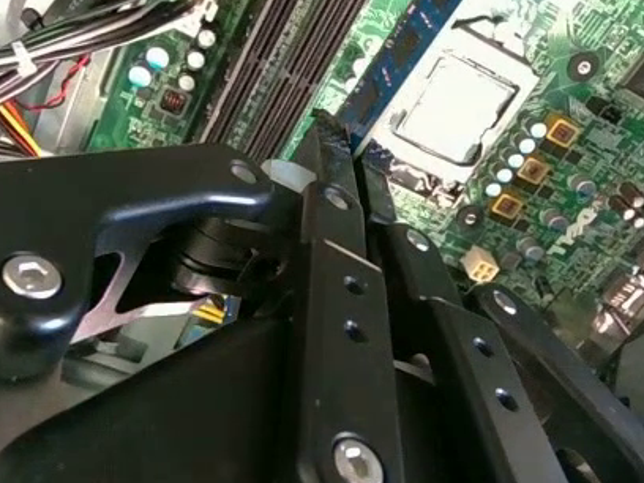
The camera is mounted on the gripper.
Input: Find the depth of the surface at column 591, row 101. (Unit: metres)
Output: About 0.245 metres from the camera.
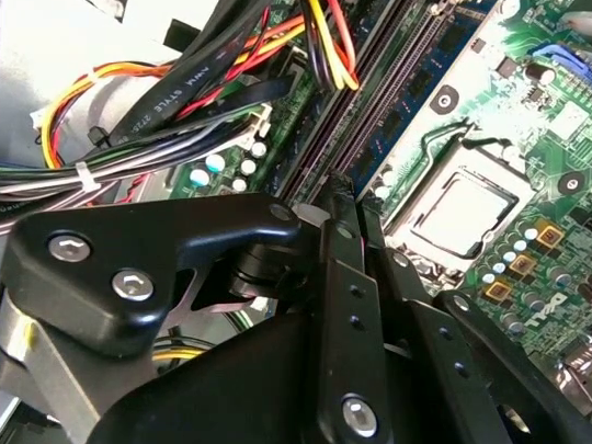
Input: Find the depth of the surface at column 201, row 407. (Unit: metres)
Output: About 0.061 metres from the camera.
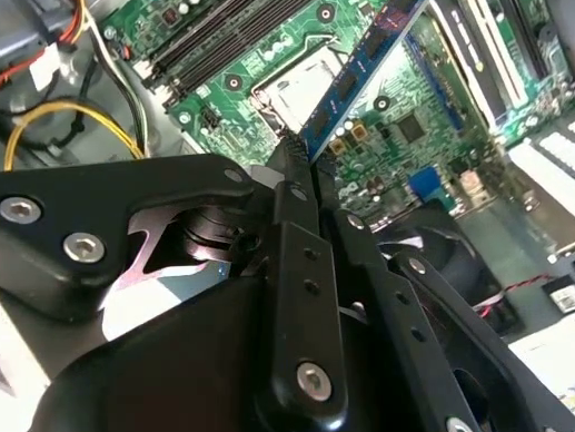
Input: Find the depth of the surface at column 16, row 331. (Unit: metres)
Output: About 0.065 metres from the camera.
